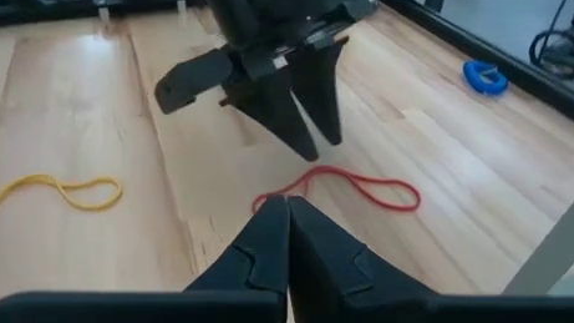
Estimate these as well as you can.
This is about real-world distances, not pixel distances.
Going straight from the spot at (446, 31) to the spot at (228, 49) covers 38.6 centimeters.
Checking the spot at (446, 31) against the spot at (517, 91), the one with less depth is the spot at (517, 91).
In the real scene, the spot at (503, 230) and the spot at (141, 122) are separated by 30.6 centimeters, point to point.
